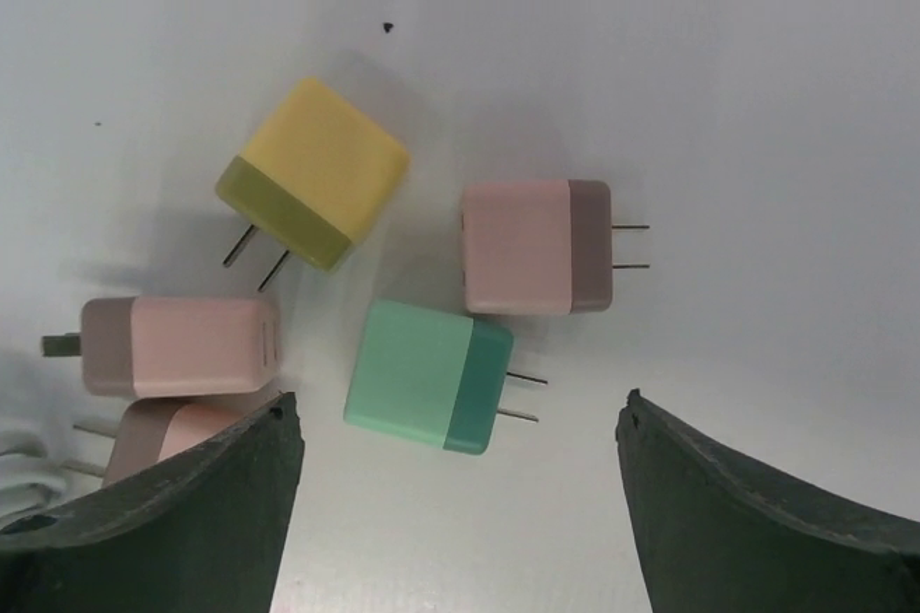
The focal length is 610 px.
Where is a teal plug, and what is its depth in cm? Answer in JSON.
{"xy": [434, 356], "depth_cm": 18.2}
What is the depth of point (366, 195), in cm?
17.7
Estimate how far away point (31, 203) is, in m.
0.189
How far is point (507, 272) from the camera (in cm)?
18.4
